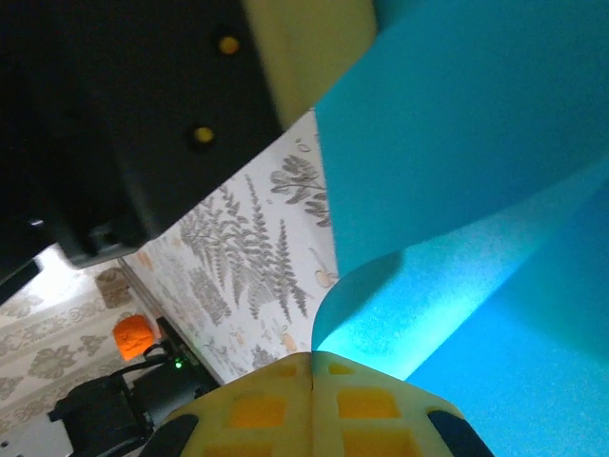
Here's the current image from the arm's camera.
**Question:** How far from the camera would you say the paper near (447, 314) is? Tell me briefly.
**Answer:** From the viewpoint of this photo, the paper near (447, 314) is 0.108 meters away.

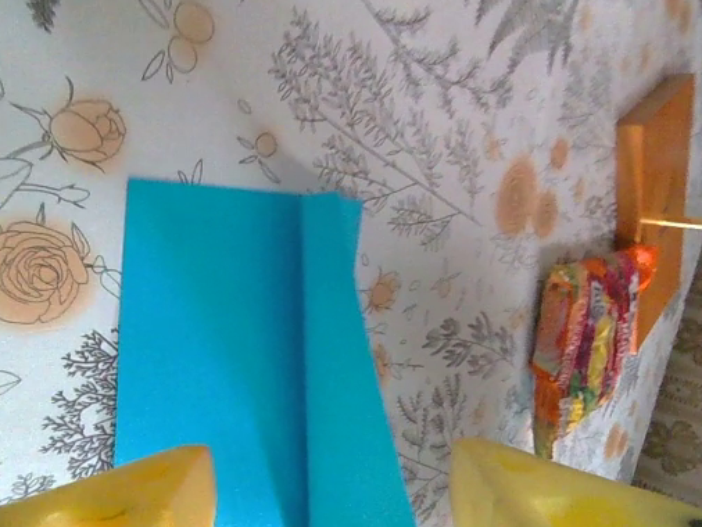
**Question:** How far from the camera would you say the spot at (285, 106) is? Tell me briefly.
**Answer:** From the viewpoint of this photo, the spot at (285, 106) is 0.183 meters away.

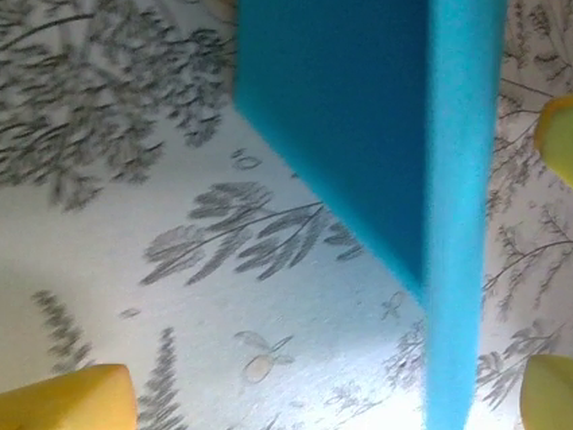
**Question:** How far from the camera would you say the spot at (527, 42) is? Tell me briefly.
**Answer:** From the viewpoint of this photo, the spot at (527, 42) is 0.172 meters away.

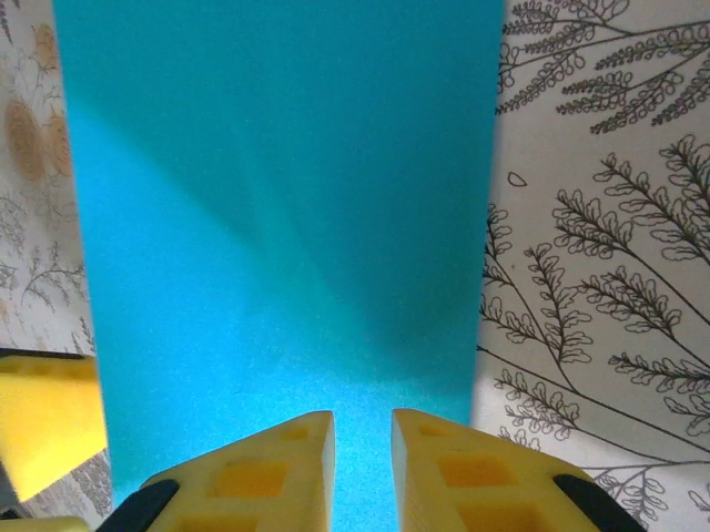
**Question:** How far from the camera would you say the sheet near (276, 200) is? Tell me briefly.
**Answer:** From the viewpoint of this photo, the sheet near (276, 200) is 0.102 meters away.

